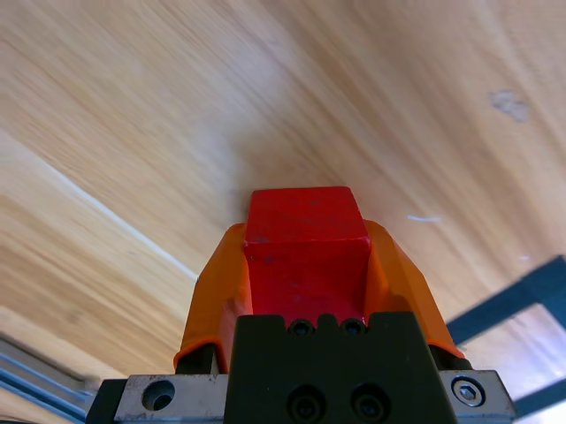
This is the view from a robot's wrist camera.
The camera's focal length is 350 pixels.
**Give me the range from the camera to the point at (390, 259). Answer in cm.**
10.7 cm

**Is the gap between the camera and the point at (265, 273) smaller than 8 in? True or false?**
True

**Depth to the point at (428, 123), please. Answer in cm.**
13.0 cm

